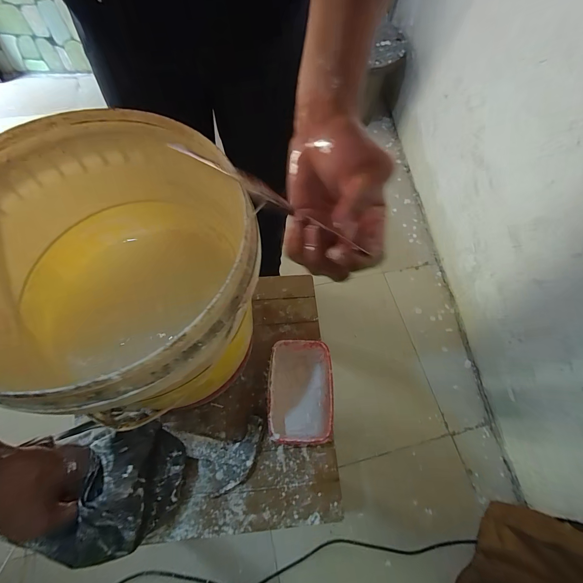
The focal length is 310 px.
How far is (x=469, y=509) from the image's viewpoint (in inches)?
34.98

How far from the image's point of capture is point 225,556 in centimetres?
80.0

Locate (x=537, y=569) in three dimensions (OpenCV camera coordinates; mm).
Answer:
(532, 602, 664)

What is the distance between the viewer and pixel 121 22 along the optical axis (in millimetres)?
383

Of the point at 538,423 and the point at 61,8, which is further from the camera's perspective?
the point at 61,8

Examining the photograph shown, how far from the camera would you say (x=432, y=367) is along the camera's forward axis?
109.5 cm

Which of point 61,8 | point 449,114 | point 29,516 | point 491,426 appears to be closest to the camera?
point 29,516

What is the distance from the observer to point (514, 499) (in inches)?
35.95

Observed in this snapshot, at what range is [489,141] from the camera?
39.12 inches

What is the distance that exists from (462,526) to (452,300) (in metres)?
0.731

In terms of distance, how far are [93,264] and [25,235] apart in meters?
0.098

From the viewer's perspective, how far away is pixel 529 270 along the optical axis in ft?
2.850

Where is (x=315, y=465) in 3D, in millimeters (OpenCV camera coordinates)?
(42, 296, 522)

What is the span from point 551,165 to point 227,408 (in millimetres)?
980

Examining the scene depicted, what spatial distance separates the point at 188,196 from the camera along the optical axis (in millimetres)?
447

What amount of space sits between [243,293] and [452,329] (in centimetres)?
110.3

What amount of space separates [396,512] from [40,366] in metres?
0.943

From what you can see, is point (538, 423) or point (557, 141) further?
point (538, 423)

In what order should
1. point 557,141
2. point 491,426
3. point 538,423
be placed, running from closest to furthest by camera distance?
point 557,141, point 538,423, point 491,426

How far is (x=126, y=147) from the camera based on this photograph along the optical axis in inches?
15.12

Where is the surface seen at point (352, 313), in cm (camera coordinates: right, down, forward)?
(22.7, 8.3, 115.2)

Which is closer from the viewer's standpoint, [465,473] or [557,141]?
[557,141]

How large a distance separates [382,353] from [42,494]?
97.6 centimetres
